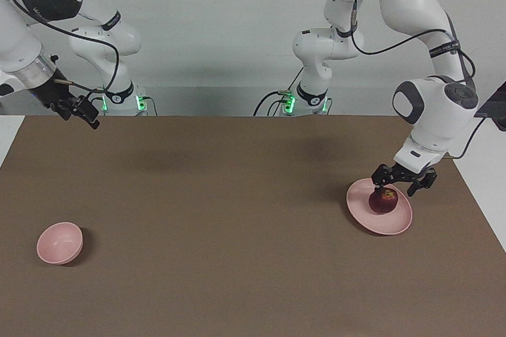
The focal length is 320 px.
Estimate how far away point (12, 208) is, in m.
0.990
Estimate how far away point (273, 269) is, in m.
0.885
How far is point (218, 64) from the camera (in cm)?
180.5
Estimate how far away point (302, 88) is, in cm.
130.9
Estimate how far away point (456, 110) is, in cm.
65.5
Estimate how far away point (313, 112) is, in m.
1.368
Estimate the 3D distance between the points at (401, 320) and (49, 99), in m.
0.983
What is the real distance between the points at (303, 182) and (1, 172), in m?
1.013
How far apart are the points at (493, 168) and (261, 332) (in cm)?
101.1
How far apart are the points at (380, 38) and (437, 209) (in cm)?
109.6
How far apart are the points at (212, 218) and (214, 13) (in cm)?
109.5
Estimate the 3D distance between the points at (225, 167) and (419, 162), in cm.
56.5
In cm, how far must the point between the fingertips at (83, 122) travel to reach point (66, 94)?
12.3
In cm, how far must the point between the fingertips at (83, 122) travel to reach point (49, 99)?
13.3
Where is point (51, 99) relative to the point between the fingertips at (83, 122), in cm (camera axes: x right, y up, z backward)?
-1.5, 2.6, 13.1
